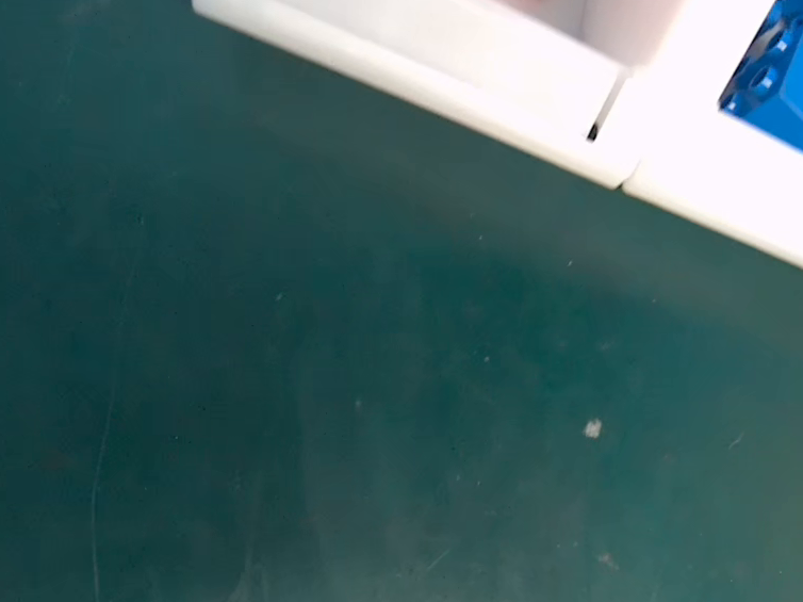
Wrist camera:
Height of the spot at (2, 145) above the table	0.0 centimetres
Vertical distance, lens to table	19.7 centimetres
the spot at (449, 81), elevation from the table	2.8 centimetres
